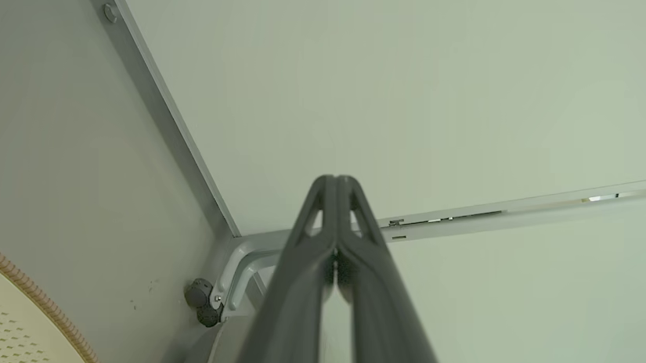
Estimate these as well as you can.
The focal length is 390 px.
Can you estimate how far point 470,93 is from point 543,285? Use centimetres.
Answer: 60.2
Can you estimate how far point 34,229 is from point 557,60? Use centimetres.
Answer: 89.2
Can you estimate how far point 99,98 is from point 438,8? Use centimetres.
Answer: 62.6
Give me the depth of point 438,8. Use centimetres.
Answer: 64.7
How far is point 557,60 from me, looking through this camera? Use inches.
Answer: 26.6
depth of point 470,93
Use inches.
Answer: 28.8
